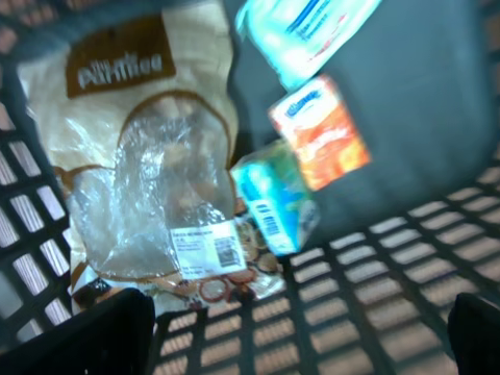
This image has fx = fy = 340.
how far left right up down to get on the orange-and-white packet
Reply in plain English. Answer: The move is 1.1cm to the right and 0.7cm up.
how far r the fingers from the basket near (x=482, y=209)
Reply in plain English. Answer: Looks like 21.4cm.
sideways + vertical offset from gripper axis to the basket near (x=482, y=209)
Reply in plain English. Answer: To center the basket near (x=482, y=209) on the tool axis, the gripper moves 14.0cm to the right and 5.5cm down.
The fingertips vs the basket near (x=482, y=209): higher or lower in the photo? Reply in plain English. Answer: The fingertips are lower in the photo.
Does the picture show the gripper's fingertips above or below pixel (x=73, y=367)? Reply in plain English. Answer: In the picture, the gripper's fingertips are above pixel (x=73, y=367).
